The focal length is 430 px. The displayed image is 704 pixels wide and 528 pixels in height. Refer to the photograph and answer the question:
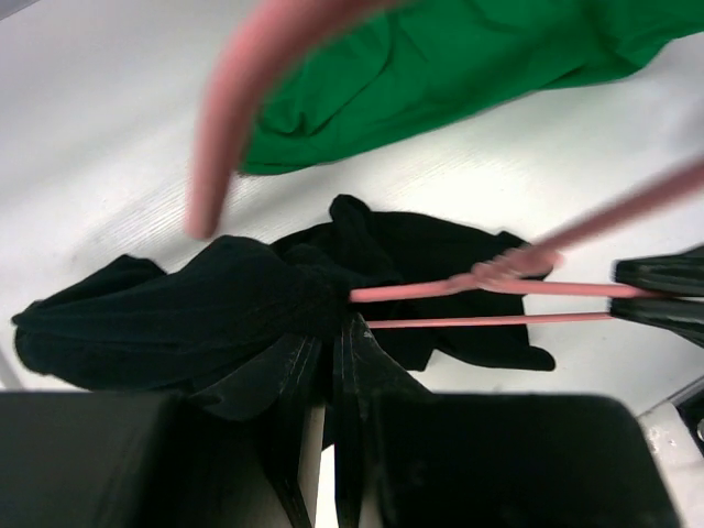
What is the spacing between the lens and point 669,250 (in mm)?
466

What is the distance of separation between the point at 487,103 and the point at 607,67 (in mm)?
136

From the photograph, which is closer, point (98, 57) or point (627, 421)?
point (627, 421)

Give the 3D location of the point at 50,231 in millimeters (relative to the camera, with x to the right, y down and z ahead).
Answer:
(-304, -40, 434)

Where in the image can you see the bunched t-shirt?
(166,318)

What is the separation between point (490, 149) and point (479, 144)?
13 millimetres

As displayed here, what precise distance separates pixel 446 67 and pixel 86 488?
46.4cm

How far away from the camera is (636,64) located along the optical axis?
1.423ft

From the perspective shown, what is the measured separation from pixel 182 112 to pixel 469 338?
1.208 feet

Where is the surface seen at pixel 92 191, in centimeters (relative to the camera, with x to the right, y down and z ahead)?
(-26.1, -8.1, 43.7)

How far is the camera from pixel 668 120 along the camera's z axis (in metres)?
0.467

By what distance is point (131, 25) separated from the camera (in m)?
0.438

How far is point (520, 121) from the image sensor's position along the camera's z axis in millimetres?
459

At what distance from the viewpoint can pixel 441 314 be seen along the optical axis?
16.39 inches

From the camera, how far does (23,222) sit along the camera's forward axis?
433 millimetres

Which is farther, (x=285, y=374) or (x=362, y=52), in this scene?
(x=362, y=52)

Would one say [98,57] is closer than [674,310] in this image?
No

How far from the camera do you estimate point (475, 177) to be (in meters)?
0.457
